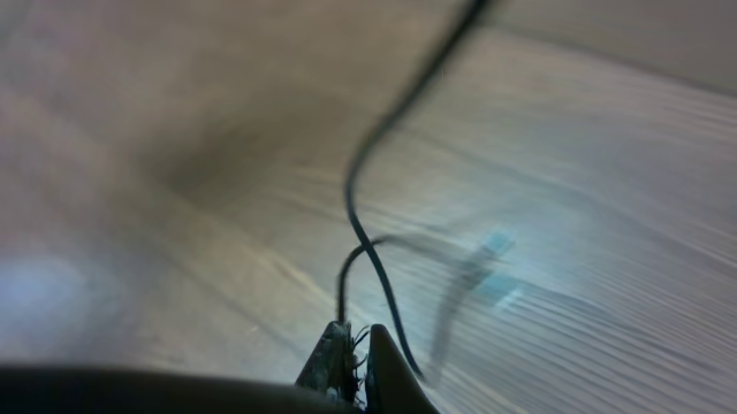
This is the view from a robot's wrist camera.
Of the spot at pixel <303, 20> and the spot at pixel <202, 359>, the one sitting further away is the spot at pixel <303, 20>.
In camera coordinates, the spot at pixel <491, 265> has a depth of 15 inches.
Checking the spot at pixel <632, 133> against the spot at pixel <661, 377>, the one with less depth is the spot at pixel <661, 377>.
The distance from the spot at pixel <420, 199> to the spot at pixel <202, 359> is 13 inches.
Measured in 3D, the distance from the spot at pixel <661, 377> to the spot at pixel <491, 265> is 7 inches.
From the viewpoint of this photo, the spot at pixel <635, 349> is 14 inches away.
